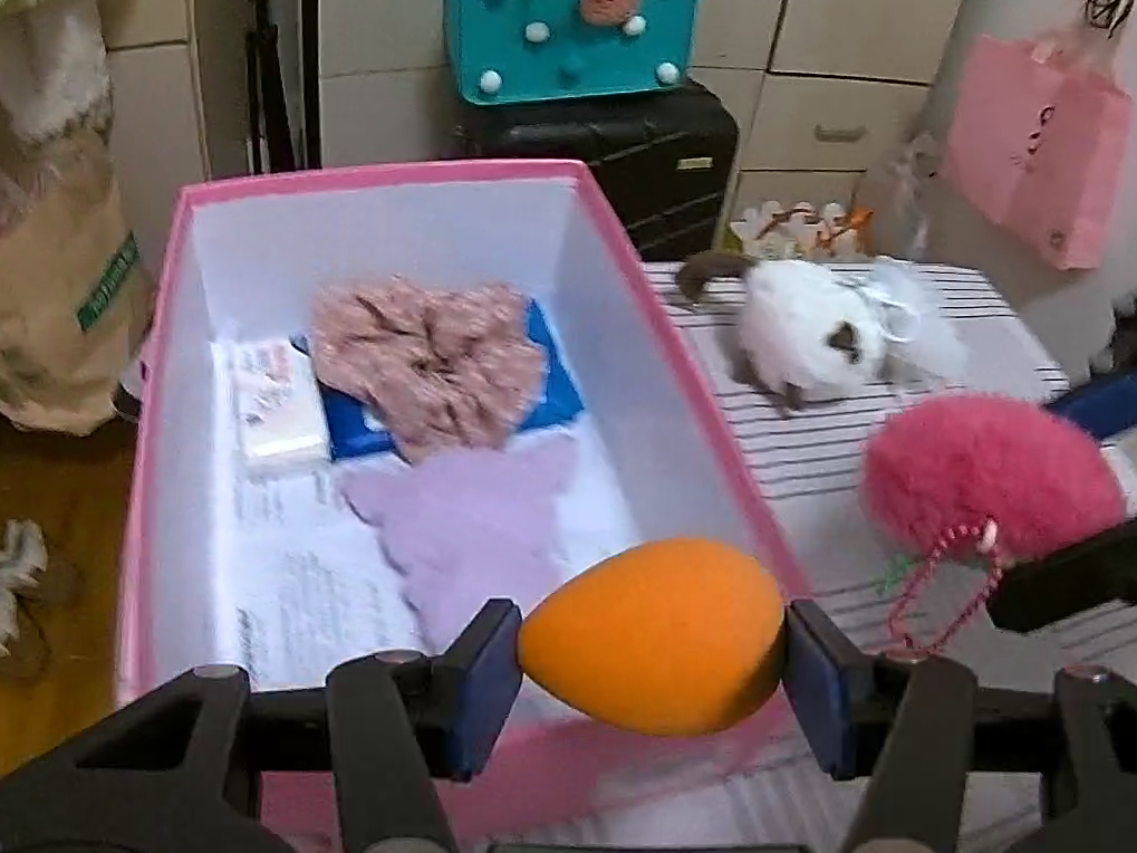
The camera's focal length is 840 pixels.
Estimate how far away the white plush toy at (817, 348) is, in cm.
47.3
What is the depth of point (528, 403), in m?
0.395
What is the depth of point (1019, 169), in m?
1.073
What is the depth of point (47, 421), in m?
0.903
